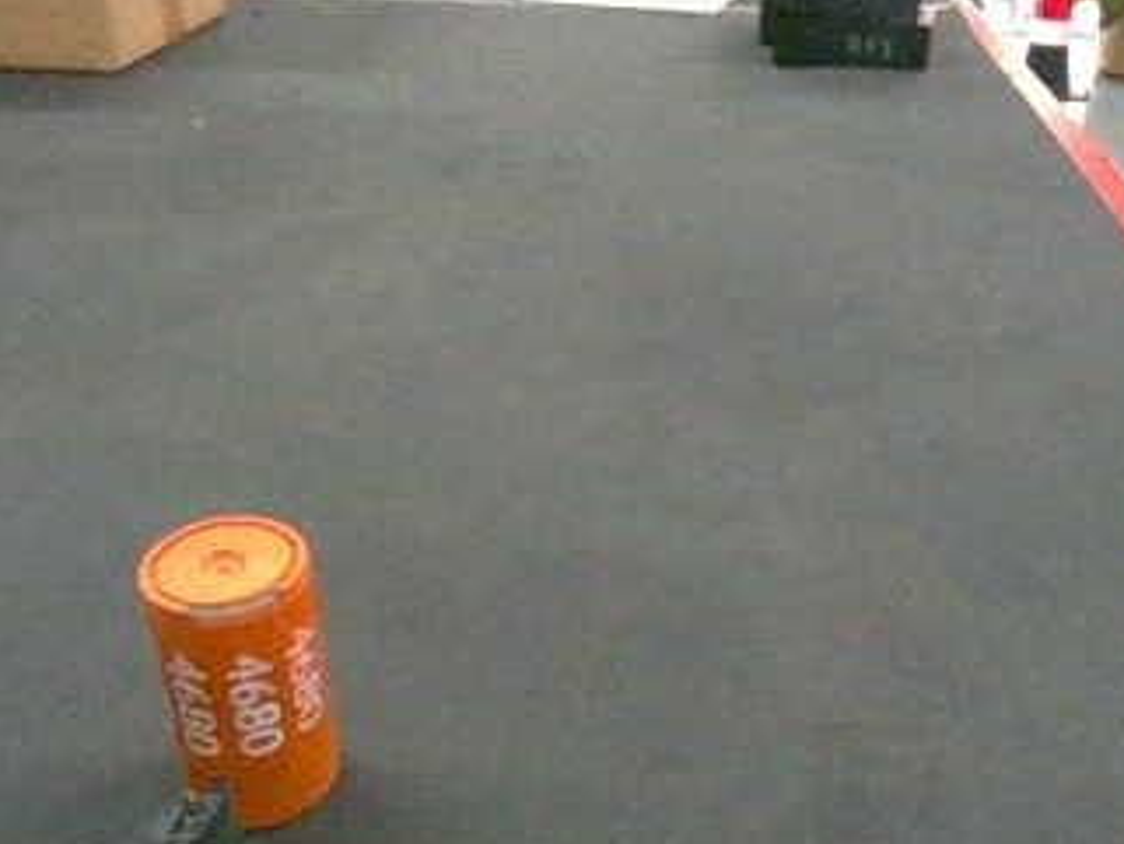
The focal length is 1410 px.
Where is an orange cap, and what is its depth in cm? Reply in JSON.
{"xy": [243, 670], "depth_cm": 38.0}
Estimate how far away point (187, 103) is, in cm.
111.2
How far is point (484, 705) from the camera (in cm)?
46.6
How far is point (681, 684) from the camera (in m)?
0.479
